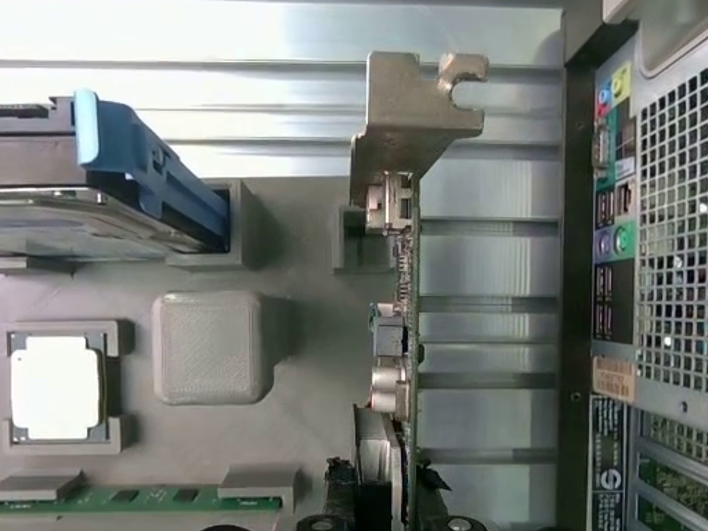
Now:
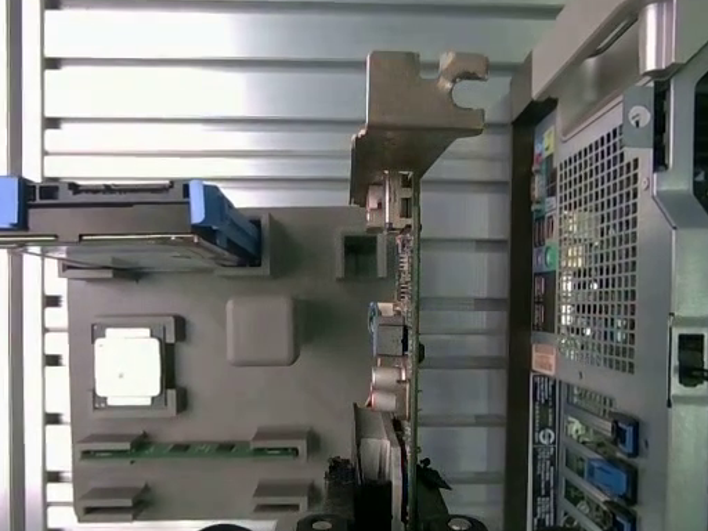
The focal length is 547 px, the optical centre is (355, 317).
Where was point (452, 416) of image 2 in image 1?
[484, 450]
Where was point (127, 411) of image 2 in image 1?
[56, 446]
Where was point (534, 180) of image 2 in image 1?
[597, 139]
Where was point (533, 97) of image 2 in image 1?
[603, 19]
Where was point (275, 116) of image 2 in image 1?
[254, 60]
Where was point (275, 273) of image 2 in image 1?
[251, 261]
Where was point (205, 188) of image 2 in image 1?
[101, 105]
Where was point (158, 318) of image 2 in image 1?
[97, 323]
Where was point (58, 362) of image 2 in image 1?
out of view
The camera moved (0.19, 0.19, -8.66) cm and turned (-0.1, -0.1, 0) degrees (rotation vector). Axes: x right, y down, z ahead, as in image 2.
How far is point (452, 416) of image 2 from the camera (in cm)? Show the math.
Same point in image 1: (484, 450)
Lens distortion: small
Corrected for the turn = (484, 450) rotated by (0.1, 0.1, 0) degrees = (485, 449)
Parallax in x = 485 - 452 = 33 px
Pixels from centre = 485 - 355 = 130 px
Depth = (focal length * move right - pixels from centre * move ahead) / parallax = (547 * 0.19 - 130 * (-8.66)) / 33 = (103.93 - (-1125.8)) / 33 = 1229.73 / 33 = 37.3 cm
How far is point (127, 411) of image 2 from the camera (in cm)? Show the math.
Same point in image 1: (56, 446)
Lens distortion: small
Corrected for the turn = (56, 446) rotated by (0.1, 0.1, 0) degrees = (57, 445)
Parallax in x = 57 - 127 = -70 px
Pixels from centre = 57 - 355 = -298 px
Depth = (focal length * move right - pixels from centre * move ahead) / parallax = (547 * 0.19 - (-298) * (-8.66)) / (-70) = (103.93 - 2580.68) / (-70) = -2476.75 / (-70) = 35.4 cm
